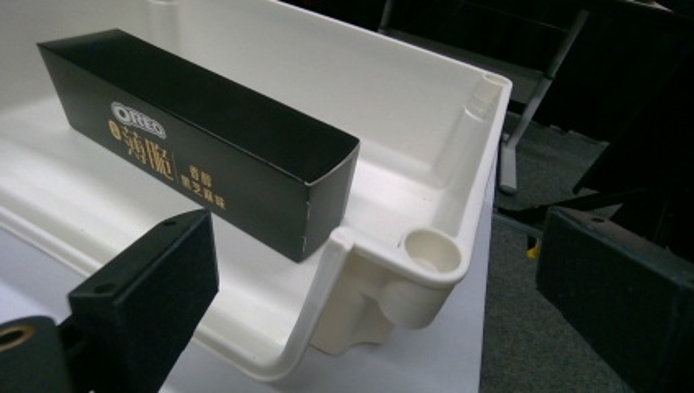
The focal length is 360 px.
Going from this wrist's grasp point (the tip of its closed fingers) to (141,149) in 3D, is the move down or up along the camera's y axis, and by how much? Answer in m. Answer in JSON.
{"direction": "up", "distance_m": 0.033}

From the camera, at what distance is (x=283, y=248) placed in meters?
0.184

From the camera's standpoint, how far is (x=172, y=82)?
19.0cm

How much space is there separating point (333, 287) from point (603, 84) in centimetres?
255.8

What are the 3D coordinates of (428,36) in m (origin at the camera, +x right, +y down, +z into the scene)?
(0.452, -0.883, 1.964)

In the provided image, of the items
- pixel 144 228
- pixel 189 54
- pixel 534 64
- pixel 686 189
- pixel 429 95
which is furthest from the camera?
pixel 534 64

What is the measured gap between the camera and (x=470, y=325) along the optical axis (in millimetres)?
180

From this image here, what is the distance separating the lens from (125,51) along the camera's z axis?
0.208 m

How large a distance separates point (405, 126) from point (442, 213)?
0.093 metres

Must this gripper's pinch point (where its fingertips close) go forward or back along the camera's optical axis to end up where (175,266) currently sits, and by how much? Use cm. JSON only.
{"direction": "back", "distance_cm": 4.2}

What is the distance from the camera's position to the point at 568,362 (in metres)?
1.003

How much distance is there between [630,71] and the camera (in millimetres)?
1967

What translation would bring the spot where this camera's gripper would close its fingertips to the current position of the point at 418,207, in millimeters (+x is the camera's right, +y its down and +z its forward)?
(40, 1, 131)

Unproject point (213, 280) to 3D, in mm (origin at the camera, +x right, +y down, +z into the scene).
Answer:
(-33, 21, 87)

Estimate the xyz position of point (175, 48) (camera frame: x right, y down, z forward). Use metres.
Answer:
(-0.151, -0.131, 0.313)

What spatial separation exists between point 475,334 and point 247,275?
0.117 m

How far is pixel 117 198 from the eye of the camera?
0.195 metres

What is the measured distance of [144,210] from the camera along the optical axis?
193 mm

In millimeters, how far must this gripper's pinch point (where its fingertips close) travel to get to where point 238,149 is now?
79

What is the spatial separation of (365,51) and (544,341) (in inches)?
43.46

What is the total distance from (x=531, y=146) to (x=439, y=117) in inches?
81.49

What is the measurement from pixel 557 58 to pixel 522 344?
1.276m

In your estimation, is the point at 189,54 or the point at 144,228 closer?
the point at 144,228

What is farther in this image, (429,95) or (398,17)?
(398,17)

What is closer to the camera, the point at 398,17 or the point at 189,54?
the point at 189,54

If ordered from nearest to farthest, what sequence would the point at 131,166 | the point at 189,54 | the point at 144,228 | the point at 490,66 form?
1. the point at 144,228
2. the point at 131,166
3. the point at 189,54
4. the point at 490,66

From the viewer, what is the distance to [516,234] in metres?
1.384
